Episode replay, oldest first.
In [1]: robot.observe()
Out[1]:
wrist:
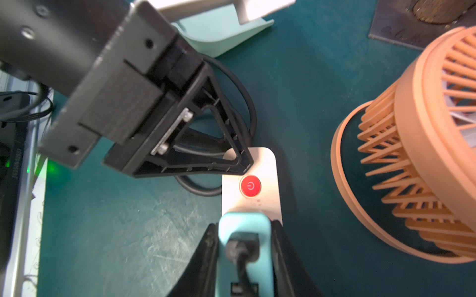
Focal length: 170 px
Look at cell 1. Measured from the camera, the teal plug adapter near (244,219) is 0.08 m away.
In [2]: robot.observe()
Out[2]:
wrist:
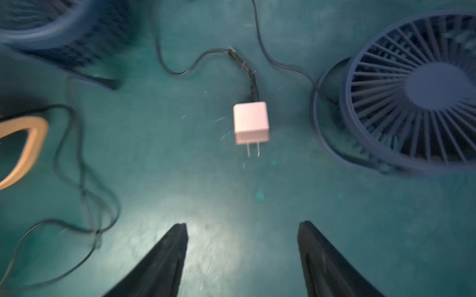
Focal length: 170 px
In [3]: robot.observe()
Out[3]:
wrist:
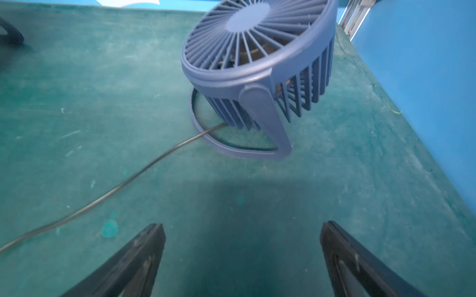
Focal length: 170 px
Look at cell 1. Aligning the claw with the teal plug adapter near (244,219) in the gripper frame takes 0.00 m to the left and 0.02 m up.
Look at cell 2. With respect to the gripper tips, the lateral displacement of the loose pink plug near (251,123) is 0.01 m to the right.
